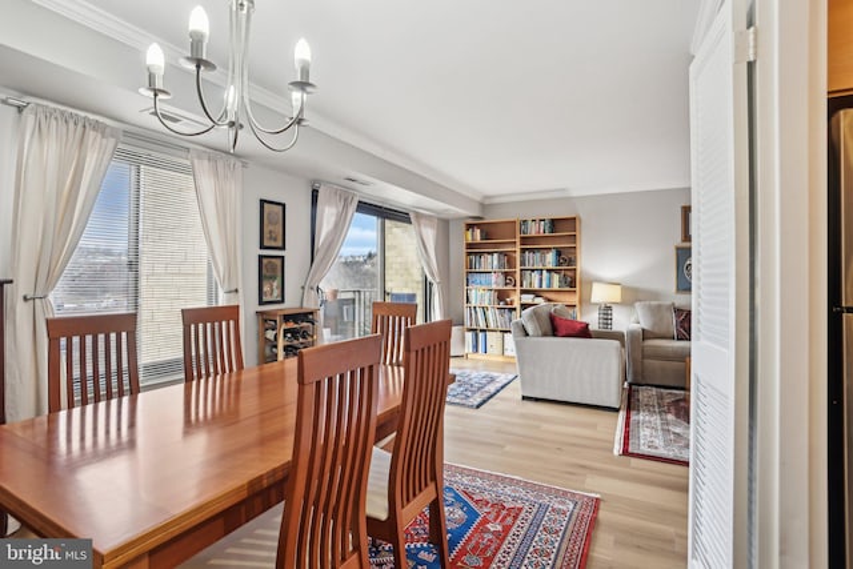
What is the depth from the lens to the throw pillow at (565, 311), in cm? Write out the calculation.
Edge pixels: (551, 308), (576, 314)
Actual size across the view ≈ 30.0 cm
Apparent size = √((576 - 551)² + (314 - 308)²) = 26 px
Focal length ≈ 440 px
Depth = focal length × actual size / apparent size = 440 × 30.0 / 26 = 507.7 cm
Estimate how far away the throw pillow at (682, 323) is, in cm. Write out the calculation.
Edge pixels: (681, 307), (681, 340)
Actual size across the view ≈ 38.8 cm
Apparent size = 340 - 307 = 33 px
Depth = focal length × actual size / apparent size = 440 × 38.8 / 33 = 517.3 cm
